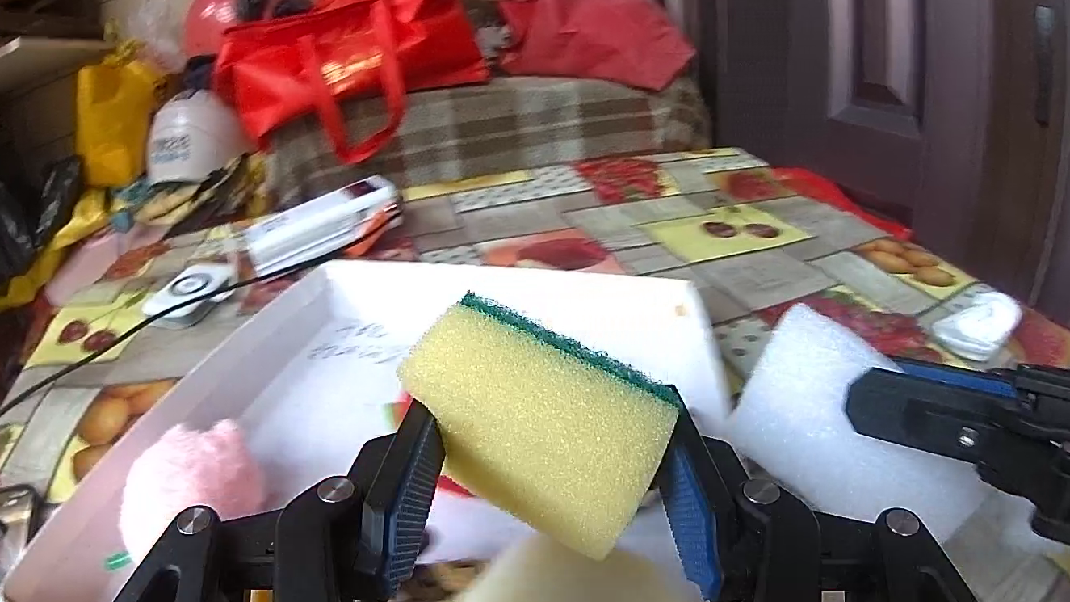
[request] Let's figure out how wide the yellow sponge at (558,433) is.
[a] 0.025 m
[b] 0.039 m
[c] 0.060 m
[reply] [b]
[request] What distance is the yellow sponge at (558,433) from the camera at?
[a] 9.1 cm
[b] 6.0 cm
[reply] [a]
